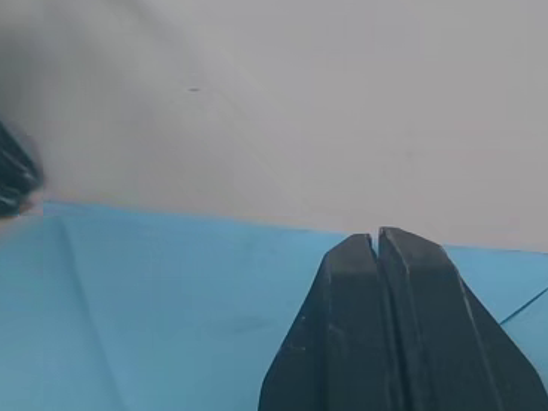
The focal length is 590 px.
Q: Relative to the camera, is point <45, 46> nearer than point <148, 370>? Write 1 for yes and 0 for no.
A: 0
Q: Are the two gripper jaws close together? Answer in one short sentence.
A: Yes, the two jaws are close together.
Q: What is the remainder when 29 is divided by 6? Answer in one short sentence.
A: The remainder is 5.
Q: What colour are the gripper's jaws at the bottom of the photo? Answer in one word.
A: Black
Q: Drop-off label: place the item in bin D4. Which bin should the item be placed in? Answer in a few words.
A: Bin D4
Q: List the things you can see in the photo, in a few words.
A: Gripper jaws, a blue sheet-like surface, a pale surface, a dark object at the left edge
